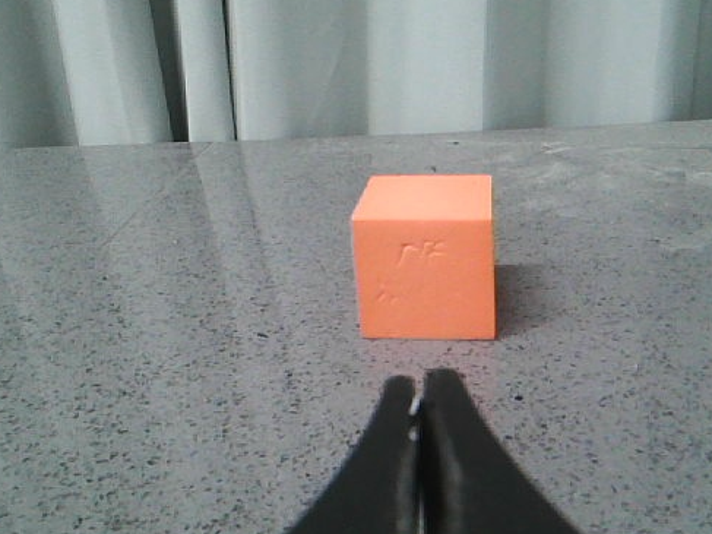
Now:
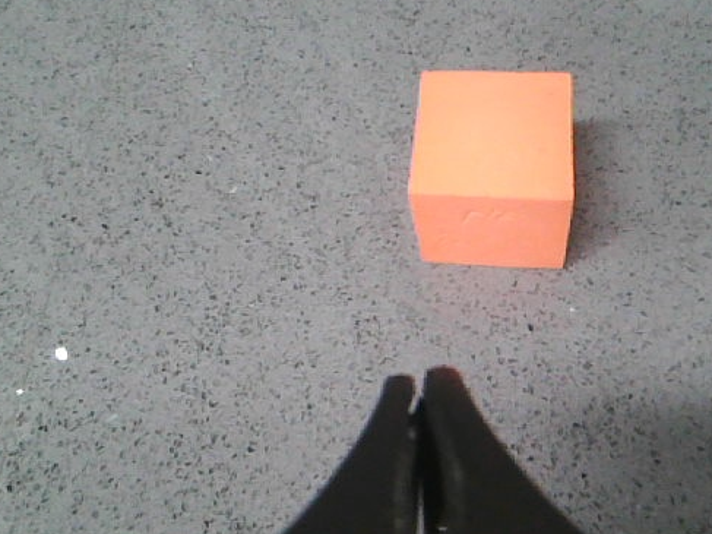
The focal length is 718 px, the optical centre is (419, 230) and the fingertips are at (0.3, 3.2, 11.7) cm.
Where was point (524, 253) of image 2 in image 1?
[456, 313]
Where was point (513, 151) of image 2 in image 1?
[443, 201]
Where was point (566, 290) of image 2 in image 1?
[498, 352]
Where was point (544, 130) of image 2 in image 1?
[469, 194]
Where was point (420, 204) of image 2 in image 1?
[360, 234]
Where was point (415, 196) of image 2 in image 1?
[356, 225]
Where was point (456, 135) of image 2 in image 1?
[395, 196]
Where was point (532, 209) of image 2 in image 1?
[460, 237]
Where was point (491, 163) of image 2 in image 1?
[424, 206]
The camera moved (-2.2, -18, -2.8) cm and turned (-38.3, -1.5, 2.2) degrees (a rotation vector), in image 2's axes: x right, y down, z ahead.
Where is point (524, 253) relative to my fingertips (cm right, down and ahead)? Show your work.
Match in image 1: (456, 313)
Lens distortion: small
With the camera's turn undone = (456, 313) rotated by (38.3, 1.5, -2.2) degrees = (477, -216)
Disparity in y = -216 - 253 = -469 px
Pixels from centre = -216 - 230 = -446 px
Depth = (focal length * move down - pixels from centre * move ahead) / disparity = (718 * (-18) - (-446) * (-2.8)) / (-469) = (-12924 - 1248.8) / (-469) = -14172.8 / (-469) = 30.2 cm
Right of the camera = (x - centre x) * depth / focal length = (524 - 419) * 30.2 / 718 = 4.4 cm
Down from the camera = (y - centre y) * depth / focal length = (253 - 230) * 30.2 / 718 = 1.0 cm
From the fingertips = (right, down, depth) - fingertips = (4.4, 1.0, 30.2) - (0.3, 3.2, 11.7) = (4.1, -2.2, 18.5) cm
Would the fingertips close on that exact spot? no
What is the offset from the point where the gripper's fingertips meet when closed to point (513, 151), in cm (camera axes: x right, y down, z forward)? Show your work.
Match in image 1: (443, 201)
Lens distortion: small
With the camera's turn undone = (443, 201) rotated by (38.3, 1.5, -2.2) degrees = (460, -388)
Disparity in y = -388 - 151 = -539 px
Pixels from centre = -388 - 230 = -618 px
Depth = (focal length * move down - pixels from centre * move ahead) / disparity = (718 * (-18) - (-618) * (-2.8)) / (-539) = (-12924 - 1730.4) / (-539) = -14654.4 / (-539) = 27.2 cm
Right of the camera = (x - centre x) * depth / focal length = (513 - 419) * 27.2 / 718 = 3.6 cm
Down from the camera = (y - centre y) * depth / focal length = (151 - 230) * 27.2 / 718 = -3.0 cm
From the fingertips = (right, down, depth) - fingertips = (3.6, -3.0, 27.2) - (0.3, 3.2, 11.7) = (3.3, -6.2, 15.5) cm
Would the fingertips close on that exact spot? no
